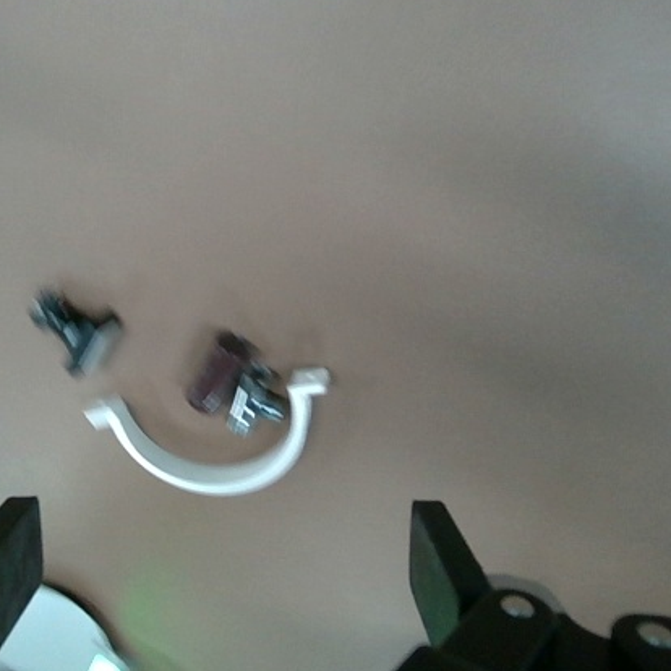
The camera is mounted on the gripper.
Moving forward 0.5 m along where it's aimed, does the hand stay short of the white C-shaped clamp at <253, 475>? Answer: No.
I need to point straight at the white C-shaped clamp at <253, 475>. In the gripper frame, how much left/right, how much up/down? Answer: 0.001 m right / 0.115 m down.
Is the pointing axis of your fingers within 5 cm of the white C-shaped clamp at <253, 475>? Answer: No.
